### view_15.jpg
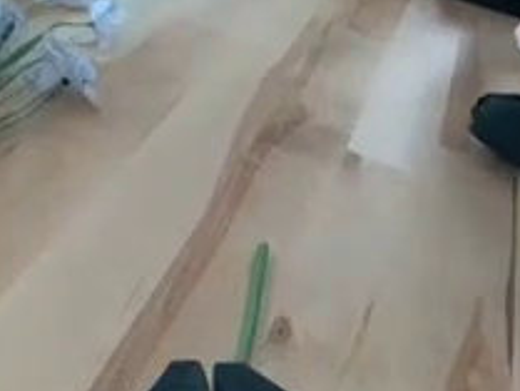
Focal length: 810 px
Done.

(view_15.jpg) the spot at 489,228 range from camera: 398 mm.
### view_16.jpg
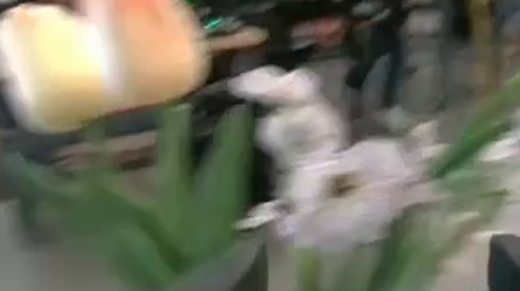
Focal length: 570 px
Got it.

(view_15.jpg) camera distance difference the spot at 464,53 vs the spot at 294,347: 306 mm.
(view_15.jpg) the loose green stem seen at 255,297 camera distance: 305 mm.
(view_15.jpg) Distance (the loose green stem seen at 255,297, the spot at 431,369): 68 mm.
